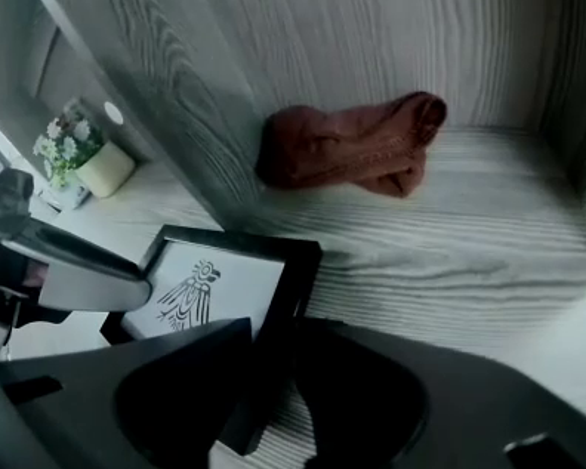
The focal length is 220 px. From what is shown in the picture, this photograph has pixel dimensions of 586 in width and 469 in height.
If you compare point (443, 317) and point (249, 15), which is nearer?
point (443, 317)

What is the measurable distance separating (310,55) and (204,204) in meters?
0.146

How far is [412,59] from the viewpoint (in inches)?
5.01

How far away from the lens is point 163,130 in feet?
0.329

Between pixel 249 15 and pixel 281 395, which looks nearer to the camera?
pixel 281 395

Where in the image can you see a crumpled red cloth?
(354,147)

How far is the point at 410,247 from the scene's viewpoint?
123mm

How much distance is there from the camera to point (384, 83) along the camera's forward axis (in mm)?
151

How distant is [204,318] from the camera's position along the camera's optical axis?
127 millimetres

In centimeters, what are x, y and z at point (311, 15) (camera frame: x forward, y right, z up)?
(11.9, 1.7, 16.0)

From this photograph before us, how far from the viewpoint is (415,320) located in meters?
0.102

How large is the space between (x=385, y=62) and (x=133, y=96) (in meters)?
0.174

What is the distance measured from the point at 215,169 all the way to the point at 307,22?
0.133 metres

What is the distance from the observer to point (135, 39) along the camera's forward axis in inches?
2.79

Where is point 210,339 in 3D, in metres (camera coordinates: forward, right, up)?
(0.078, -0.030, -0.041)

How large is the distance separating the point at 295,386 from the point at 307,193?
0.432 ft

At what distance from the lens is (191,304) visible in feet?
0.434
